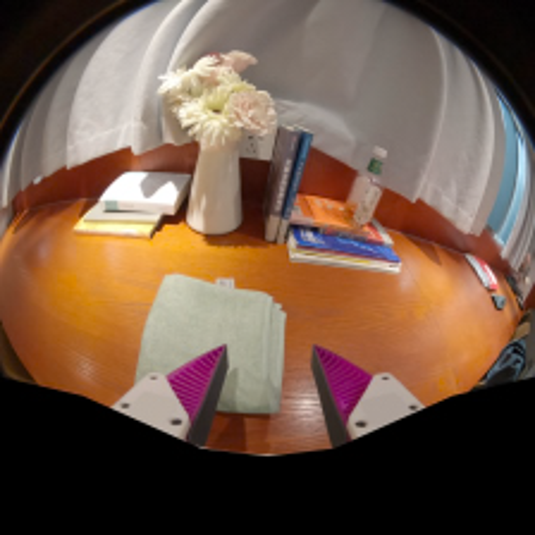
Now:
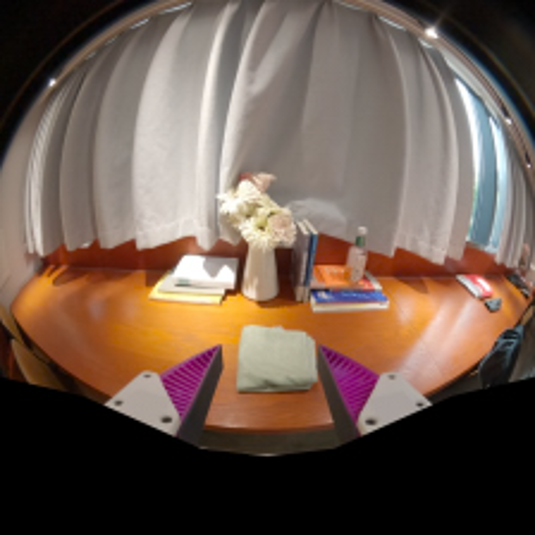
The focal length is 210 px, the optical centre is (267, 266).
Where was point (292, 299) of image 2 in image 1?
[260, 237]
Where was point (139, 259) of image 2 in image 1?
[80, 185]
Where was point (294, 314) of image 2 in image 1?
[260, 260]
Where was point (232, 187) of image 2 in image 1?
[186, 66]
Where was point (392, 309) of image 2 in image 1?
[404, 276]
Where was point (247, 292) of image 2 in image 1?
[191, 220]
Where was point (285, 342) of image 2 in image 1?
[233, 312]
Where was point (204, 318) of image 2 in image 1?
[122, 258]
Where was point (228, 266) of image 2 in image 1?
[173, 183]
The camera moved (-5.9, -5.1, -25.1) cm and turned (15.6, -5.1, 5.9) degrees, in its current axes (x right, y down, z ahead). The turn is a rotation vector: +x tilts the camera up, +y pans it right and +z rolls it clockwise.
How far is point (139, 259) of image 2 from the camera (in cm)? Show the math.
Match in image 1: (80, 185)
Lens distortion: too large to triangulate
Depth by eye ≈ 82.1 cm
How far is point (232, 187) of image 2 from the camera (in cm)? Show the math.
Match in image 1: (186, 66)
Lens distortion: too large to triangulate
Depth by eye ≈ 56.4 cm
